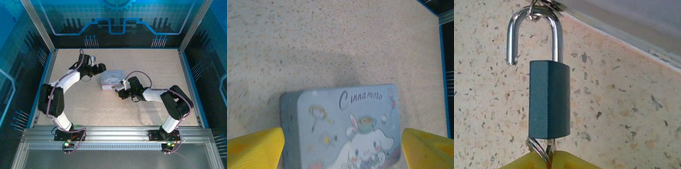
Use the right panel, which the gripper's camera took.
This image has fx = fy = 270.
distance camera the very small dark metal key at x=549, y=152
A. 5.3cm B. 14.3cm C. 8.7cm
C
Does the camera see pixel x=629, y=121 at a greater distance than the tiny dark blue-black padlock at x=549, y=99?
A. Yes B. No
A
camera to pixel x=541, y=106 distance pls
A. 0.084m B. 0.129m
A
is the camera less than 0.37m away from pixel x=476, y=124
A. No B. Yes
B
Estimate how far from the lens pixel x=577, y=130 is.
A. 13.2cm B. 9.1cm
A
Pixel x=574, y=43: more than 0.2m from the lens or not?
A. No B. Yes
A
